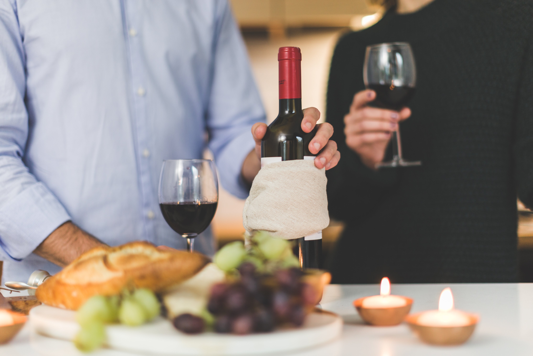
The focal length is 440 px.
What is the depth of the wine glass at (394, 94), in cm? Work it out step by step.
Edge pixels: (387, 42), (394, 167)
Actual size ~ 29.6 cm
Size in the image = sqrt((394 - 387)**2 + (167 - 42)**2) = 125 px
Distance from the camera = focal length * actual size / size in the image = 440 * 29.6 / 125 = 104.2 cm
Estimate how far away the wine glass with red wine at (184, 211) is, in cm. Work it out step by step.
Edge pixels: (189, 159), (189, 251)
Actual size ~ 14.5 cm
Size in the image = 251 - 159 = 92 px
Distance from the camera = focal length * actual size / size in the image = 440 * 14.5 / 92 = 69.3 cm
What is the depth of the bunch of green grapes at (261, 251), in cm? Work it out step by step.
Edge pixels: (213, 260), (298, 259)
Actual size ~ 9.3 cm
Size in the image = sqrt((298 - 213)**2 + (260 - 259)**2) = 85 px
Distance from the camera = focal length * actual size / size in the image = 440 * 9.3 / 85 = 48.1 cm
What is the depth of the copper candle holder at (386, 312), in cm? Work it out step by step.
Edge pixels: (352, 303), (412, 302)
Actual size ~ 6.9 cm
Size in the image = sqrt((412 - 352)**2 + (303 - 302)**2) = 60 px
Distance from the camera = focal length * actual size / size in the image = 440 * 6.9 / 60 = 50.6 cm
